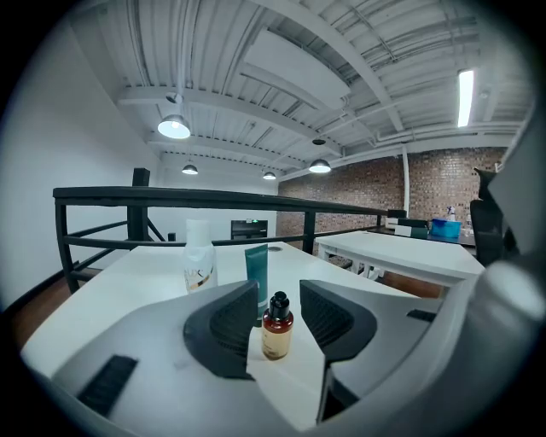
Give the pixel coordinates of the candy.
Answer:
Not in frame
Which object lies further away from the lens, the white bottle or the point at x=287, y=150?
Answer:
The point at x=287, y=150
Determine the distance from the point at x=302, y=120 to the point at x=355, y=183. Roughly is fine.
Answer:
8 feet
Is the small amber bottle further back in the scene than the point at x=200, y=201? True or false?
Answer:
False
